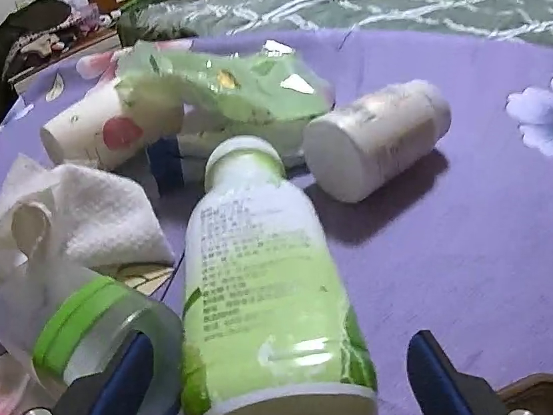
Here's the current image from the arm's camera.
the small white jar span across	42 mm.
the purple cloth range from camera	162 mm.
